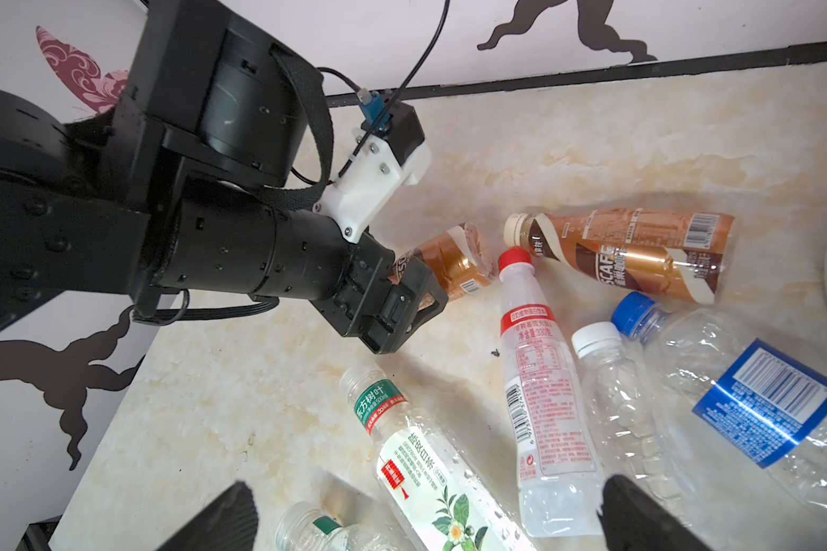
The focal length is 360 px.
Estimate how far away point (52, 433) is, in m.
0.536
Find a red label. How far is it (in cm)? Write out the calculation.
Location: (529, 312)
Endpoints: (501, 322), (551, 310)
Apparent size = √((551 - 501)² + (322 - 310)²) = 51 px
True size ≈ 3.9 cm
Distance = focal length · true size / apparent size = 360 · 3.9 / 51 = 27.5 cm
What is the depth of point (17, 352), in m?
0.491
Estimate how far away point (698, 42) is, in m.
0.354
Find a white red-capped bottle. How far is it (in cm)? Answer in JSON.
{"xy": [561, 476], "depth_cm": 21.3}
